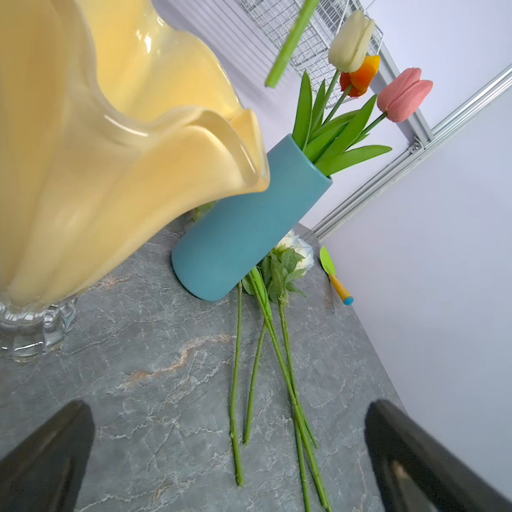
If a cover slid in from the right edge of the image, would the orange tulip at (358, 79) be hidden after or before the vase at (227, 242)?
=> before
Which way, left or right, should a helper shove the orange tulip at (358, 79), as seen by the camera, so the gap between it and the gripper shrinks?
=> left
